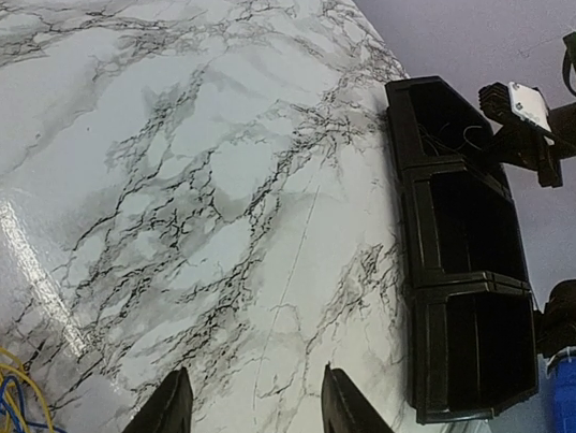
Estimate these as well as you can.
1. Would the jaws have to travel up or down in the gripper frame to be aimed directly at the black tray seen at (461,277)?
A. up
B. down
B
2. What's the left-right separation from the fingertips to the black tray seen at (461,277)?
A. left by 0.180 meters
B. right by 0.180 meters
B
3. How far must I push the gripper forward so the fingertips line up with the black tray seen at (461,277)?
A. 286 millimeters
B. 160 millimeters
B
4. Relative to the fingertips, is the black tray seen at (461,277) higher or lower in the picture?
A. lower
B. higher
B
